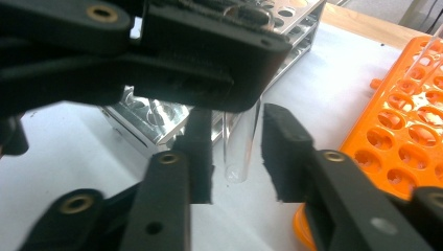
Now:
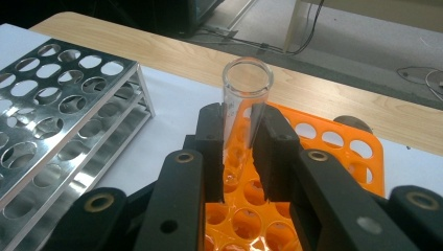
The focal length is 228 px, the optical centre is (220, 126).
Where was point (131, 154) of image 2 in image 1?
[293, 73]
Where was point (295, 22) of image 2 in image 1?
[412, 13]
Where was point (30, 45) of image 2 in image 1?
out of view
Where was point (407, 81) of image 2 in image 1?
out of view
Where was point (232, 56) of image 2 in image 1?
[374, 19]
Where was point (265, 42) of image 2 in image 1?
hidden
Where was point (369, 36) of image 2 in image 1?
out of view
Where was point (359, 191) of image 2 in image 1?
on the gripper
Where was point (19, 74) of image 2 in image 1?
out of view
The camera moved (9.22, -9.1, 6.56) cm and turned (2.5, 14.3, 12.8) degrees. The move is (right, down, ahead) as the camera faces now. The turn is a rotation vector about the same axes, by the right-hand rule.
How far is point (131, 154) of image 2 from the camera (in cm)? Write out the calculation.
In image 1: (293, 73)
Lens distortion: small
Corrected for the turn = (293, 73) rotated by (-2.5, -14.3, -12.8) degrees = (222, 77)
Disparity in x = 222 - 131 = 91 px
Pixels from centre = 222 - 220 = 2 px
Depth = (focal length * move right - pixels from centre * move ahead) / disparity = (228 * 9.22 - 2 * 6.56) / 91 = (2102.16 - 13.12) / 91 = 2089.04 / 91 = 23.0 cm
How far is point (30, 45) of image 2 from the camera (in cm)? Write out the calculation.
In image 1: out of view, so can't triangulate
Depth by eye ~ 33.7 cm
